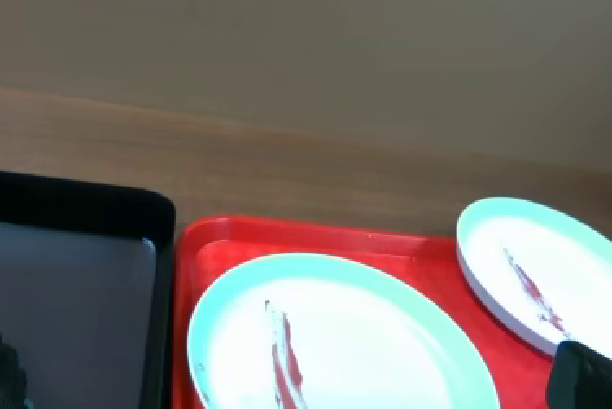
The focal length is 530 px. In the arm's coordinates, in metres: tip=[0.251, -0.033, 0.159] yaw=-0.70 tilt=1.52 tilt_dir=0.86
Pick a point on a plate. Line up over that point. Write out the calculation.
Plate: at (344, 383)
Where the gripper would land: below the picture
Error right in the picture ≈ 0.076 m
Error up in the picture ≈ 0.152 m
Picture right, in the arm's axes = (cos(yaw), sin(yaw)) = (cos(-0.70), sin(-0.70)) = (0.765, -0.644)
Picture up, in the arm's axes = (-sin(yaw), cos(yaw)) = (0.644, 0.765)
Move = error right · picture right + error up · picture up = 0.076 · (0.765, -0.644) + 0.152 · (0.644, 0.765) = (0.156, 0.067) m
Goal = tip + move = (0.251, -0.033) + (0.156, 0.067) = (0.407, 0.034) m
Length of the move = √(0.156² + 0.067²) = 0.170 m
Already lined up (within 0.02 m)? 0.170 ≥ 0.02, so no
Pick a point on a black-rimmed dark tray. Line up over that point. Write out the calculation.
Black-rimmed dark tray: at (21, 255)
Where the gripper would land: below the picture
Error right in the picture ≈ -0.139 m
Error up in the picture ≈ 0.213 m
Picture right, in the arm's axes = (cos(yaw), sin(yaw)) = (cos(-0.70), sin(-0.70)) = (0.765, -0.644)
Picture up, in the arm's axes = (-sin(yaw), cos(yaw)) = (0.644, 0.765)
Move = error right · picture right + error up · picture up = -0.139 · (0.765, -0.644) + 0.213 · (0.644, 0.765) = (0.031, 0.252) m
Goal = tip + move = (0.251, -0.033) + (0.031, 0.252) = (0.282, 0.219) m
Length of the move = √(0.031² + 0.252²) = 0.254 m
Already lined up (within 0.02 m)? 0.254 ≥ 0.02, so no
